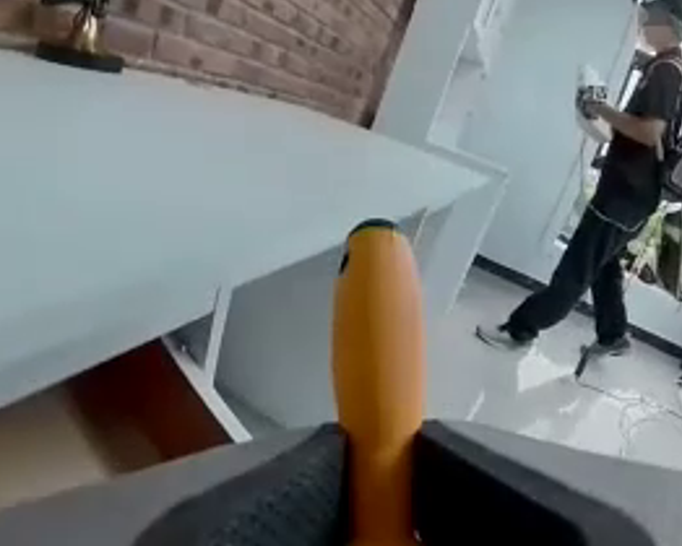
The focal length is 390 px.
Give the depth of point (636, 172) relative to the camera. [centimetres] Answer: 127 centimetres.
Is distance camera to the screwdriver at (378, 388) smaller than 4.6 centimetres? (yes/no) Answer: No
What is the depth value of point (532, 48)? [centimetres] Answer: Roughly 234 centimetres from the viewpoint.
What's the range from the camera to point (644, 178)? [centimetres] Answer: Depth: 127 centimetres.
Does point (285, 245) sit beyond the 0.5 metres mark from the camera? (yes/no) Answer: No
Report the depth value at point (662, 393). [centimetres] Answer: I'd estimate 175 centimetres.
